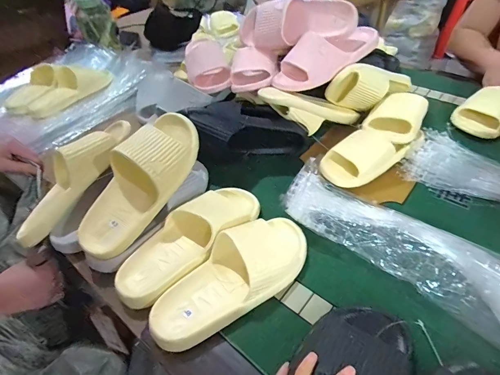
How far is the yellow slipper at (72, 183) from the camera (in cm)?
54.0
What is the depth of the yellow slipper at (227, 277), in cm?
43.7
